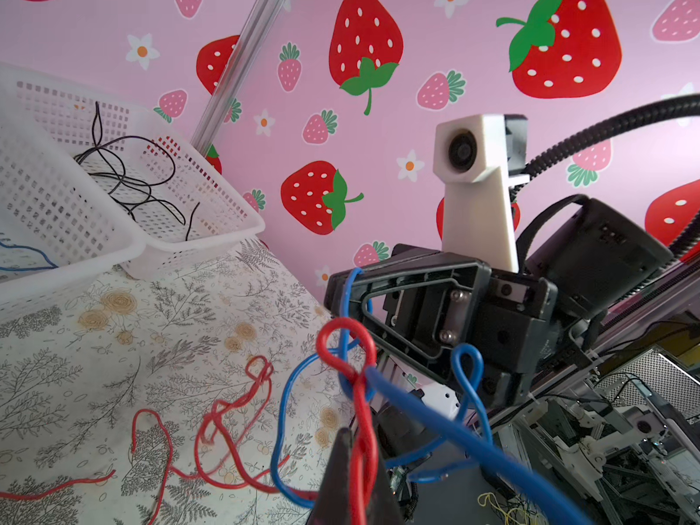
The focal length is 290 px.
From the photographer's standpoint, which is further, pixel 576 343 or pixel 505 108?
pixel 505 108

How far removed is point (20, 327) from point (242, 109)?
64.1cm

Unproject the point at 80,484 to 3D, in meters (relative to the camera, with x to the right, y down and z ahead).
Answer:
(-0.244, 0.187, 0.263)

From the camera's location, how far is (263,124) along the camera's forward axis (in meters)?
0.77

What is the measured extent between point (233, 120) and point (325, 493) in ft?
2.92

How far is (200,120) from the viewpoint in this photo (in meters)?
0.80

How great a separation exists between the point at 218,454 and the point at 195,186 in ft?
1.57

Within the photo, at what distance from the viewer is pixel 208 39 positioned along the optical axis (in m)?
0.67

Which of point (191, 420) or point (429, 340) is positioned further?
point (191, 420)

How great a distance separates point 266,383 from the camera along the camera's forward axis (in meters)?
0.47

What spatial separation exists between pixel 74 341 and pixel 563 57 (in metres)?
0.85

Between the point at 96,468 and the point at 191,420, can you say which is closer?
the point at 96,468

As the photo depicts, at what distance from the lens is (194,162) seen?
618 millimetres

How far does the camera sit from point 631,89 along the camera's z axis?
20.48 inches

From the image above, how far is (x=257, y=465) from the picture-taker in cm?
37.3

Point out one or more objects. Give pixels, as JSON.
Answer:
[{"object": "red cable", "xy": [361, 423]}]

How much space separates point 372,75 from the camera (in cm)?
66.3

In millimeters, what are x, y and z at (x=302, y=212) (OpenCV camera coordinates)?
(-126, -120, 780)
